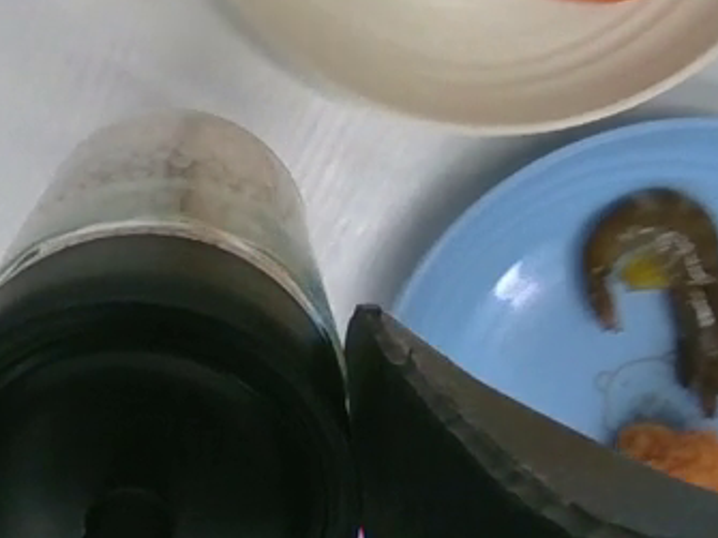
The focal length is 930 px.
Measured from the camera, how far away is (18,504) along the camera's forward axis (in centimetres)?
11.2

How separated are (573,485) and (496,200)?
216 mm

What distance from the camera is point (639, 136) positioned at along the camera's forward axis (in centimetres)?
30.6

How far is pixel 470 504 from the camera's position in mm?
95

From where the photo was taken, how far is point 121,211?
136 mm

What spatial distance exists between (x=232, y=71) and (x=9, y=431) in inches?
8.09

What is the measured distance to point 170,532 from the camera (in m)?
0.106

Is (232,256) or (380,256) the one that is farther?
(380,256)

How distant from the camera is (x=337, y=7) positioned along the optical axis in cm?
29.5

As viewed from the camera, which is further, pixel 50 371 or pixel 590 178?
pixel 590 178

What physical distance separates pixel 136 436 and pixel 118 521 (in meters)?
0.012

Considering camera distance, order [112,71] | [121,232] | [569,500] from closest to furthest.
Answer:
[569,500] < [121,232] < [112,71]

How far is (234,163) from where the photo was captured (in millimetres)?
179

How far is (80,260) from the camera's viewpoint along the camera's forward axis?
0.391 feet

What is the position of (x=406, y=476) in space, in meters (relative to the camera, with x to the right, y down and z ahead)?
(0.005, 0.025, 0.116)

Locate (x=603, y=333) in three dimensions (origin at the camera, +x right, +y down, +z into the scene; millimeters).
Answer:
(77, 20, 330)

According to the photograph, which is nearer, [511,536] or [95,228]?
[511,536]

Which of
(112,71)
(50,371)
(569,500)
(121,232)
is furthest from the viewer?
(112,71)

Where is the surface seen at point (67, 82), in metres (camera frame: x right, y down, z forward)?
(-0.094, -0.061, 0.288)

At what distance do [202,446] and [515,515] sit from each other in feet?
0.140

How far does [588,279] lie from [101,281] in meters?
0.231

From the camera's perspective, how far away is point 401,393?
0.116 meters

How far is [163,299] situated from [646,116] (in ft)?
0.807
